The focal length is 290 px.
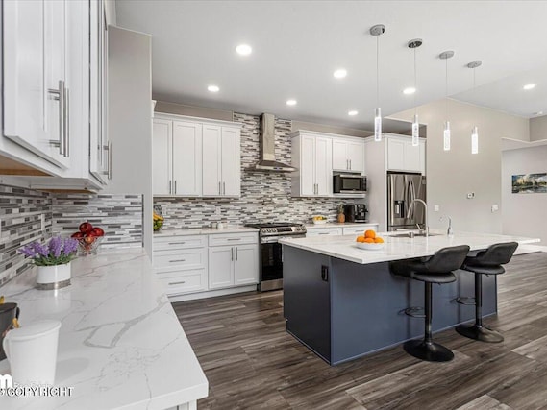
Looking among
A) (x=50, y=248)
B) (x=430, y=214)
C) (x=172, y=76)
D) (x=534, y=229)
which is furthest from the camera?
(x=534, y=229)

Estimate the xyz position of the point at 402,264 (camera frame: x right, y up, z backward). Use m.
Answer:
(1.08, -0.50, -2.42)

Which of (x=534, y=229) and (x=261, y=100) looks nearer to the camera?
(x=261, y=100)

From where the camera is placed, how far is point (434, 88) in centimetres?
391

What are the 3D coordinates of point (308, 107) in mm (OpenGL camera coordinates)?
(546, 1541, -4526)

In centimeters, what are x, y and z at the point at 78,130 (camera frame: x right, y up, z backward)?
(-61, 24, -91)

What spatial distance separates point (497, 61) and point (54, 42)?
408 centimetres

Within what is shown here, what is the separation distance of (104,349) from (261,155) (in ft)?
13.5

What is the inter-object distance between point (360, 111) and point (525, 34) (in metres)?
2.32

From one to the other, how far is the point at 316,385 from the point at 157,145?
10.9 feet

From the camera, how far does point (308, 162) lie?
4944 millimetres

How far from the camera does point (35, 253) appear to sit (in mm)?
1389

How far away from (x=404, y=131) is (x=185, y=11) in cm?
501

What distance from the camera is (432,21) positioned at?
2457mm

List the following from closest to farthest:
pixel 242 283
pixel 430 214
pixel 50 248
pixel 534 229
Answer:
1. pixel 50 248
2. pixel 242 283
3. pixel 430 214
4. pixel 534 229

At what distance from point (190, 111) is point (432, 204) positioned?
4.63 meters

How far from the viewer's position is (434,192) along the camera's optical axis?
5.49 meters

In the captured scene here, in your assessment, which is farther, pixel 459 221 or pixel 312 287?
pixel 459 221

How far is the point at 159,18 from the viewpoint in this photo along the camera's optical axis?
93.8 inches

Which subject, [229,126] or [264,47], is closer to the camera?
[264,47]

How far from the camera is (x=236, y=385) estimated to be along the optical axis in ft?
6.69

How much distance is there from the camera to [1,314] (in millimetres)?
710

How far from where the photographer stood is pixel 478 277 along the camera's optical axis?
8.97ft
